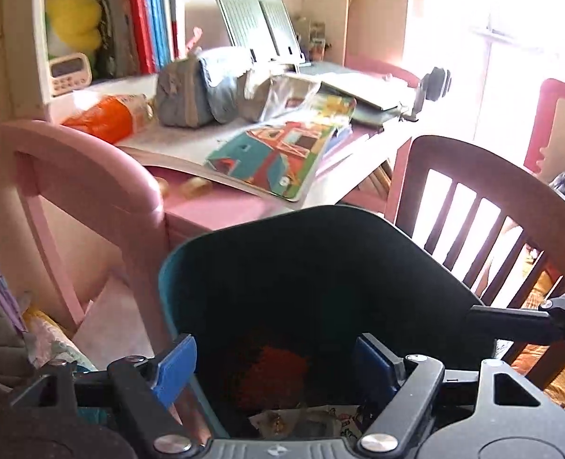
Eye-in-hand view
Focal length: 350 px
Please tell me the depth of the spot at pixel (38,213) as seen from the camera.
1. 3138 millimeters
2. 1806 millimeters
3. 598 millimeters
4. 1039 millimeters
3. 598 millimeters
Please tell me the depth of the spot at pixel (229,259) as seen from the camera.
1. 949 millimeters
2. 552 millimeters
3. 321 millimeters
3. 321 millimeters
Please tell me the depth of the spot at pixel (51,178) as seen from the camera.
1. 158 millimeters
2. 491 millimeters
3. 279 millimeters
2. 491 millimeters
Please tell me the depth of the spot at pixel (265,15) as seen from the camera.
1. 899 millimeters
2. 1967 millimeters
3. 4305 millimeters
1. 899 millimeters
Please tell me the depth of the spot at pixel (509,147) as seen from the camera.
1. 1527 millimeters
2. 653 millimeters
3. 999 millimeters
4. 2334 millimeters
4. 2334 millimeters
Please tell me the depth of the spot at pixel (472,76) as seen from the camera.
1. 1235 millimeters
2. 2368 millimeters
2. 2368 millimeters
